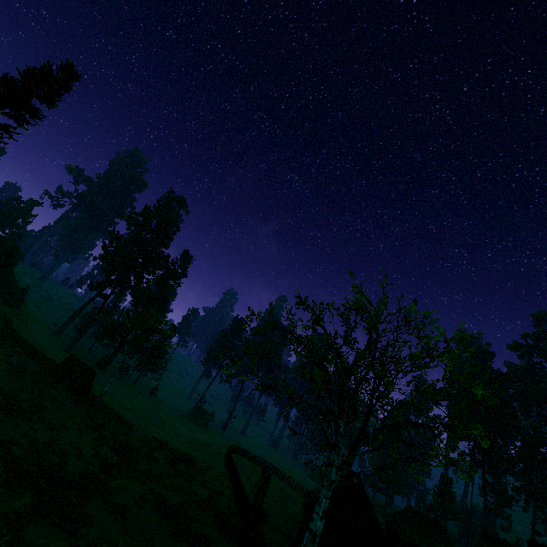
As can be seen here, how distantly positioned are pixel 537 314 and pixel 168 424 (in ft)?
316

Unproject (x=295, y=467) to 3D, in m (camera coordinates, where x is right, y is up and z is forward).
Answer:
(6.17, -55.05, 77.44)

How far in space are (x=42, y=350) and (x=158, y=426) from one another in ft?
62.9

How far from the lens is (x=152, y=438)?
3120 centimetres

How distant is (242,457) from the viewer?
41531 mm

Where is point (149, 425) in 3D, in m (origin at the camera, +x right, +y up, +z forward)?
(-17.54, -21.55, 38.84)

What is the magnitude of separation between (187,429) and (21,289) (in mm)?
42521

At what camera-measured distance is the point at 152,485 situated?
18344 mm

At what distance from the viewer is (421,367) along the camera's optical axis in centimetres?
1412

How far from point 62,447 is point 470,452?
69409mm

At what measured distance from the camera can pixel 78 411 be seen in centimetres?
2225

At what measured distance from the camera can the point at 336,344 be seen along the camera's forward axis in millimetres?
15695

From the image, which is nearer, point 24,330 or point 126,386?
point 24,330

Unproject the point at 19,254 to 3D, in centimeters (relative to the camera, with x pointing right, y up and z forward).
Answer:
(-3167, 240, 3406)

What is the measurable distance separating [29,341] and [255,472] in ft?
116

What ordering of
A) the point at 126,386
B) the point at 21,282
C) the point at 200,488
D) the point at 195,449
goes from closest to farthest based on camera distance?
the point at 200,488 < the point at 195,449 < the point at 126,386 < the point at 21,282

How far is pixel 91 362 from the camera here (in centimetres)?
5788

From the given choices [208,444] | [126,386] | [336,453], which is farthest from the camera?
[126,386]

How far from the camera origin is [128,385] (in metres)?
61.6

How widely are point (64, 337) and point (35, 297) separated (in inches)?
776

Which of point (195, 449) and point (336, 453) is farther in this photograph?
point (195, 449)

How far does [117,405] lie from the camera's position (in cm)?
3662

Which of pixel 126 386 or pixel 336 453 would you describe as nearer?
pixel 336 453
